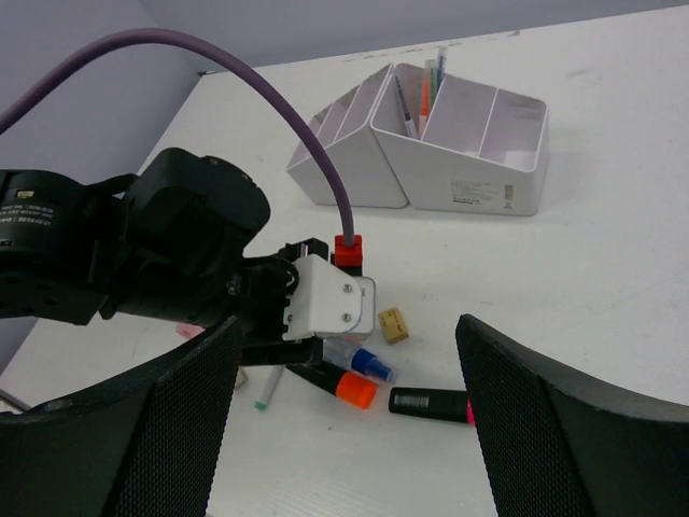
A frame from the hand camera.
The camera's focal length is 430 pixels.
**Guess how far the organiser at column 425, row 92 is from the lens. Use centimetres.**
Depth: 44 cm.

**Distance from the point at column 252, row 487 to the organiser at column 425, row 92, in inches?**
I get 17 in.

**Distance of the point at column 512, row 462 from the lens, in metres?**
Around 0.10 m.

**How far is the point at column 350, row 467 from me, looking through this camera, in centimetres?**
The point at column 350, row 467 sits about 38 cm away.

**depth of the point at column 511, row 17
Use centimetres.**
61 cm from the camera.

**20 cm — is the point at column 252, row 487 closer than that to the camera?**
No.

